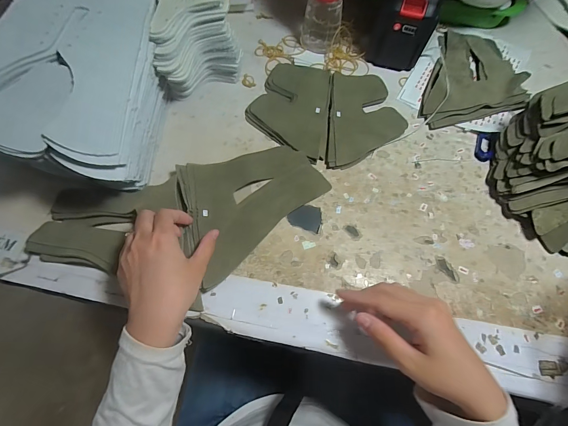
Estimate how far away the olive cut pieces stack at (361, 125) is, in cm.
42.9
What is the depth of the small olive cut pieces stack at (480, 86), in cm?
45.7
